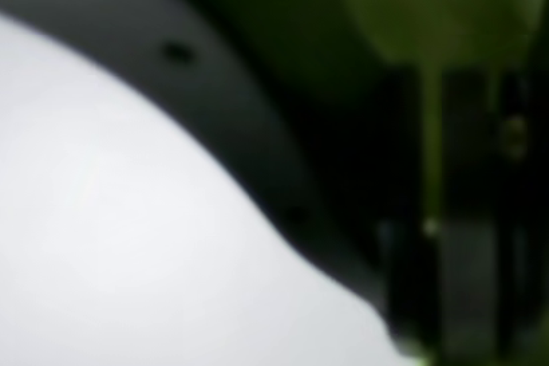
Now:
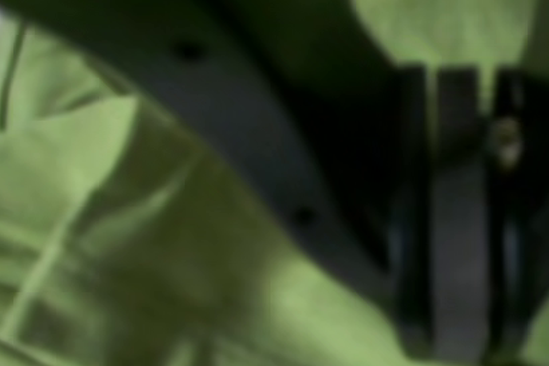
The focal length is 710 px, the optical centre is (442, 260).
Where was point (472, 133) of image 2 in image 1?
on the gripper
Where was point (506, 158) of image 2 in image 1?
on the gripper
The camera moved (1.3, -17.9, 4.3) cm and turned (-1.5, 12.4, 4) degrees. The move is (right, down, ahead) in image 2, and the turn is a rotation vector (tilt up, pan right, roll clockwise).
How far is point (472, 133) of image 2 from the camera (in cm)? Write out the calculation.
In image 1: it moves with the camera, so can't triangulate
Estimated depth ≈ 9.6 cm
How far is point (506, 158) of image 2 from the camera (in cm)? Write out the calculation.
In image 1: it moves with the camera, so can't triangulate
Estimated depth ≈ 9.5 cm
